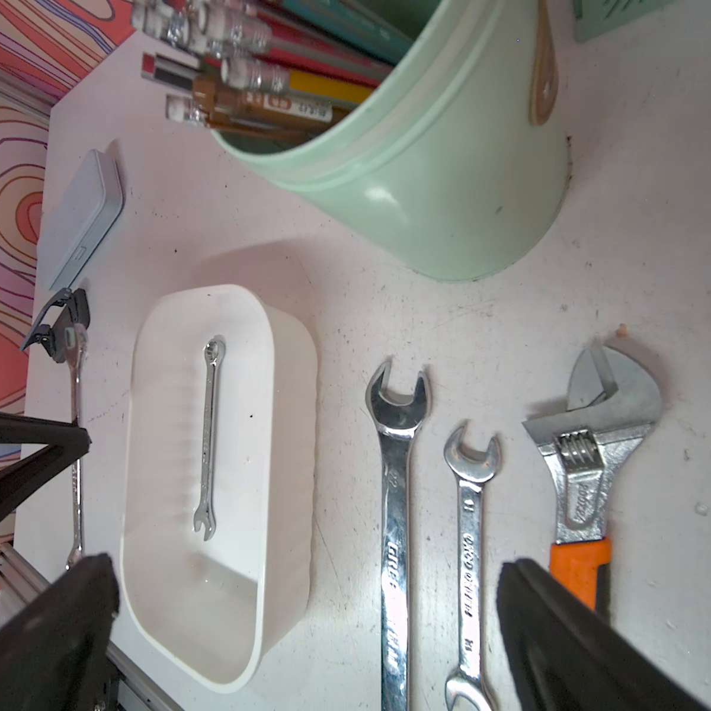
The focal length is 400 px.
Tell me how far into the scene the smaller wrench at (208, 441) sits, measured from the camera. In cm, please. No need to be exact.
36

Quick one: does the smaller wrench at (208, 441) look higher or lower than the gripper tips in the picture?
higher

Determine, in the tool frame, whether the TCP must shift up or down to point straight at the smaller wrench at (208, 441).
down

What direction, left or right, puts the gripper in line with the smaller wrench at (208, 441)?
left

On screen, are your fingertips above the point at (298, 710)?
yes

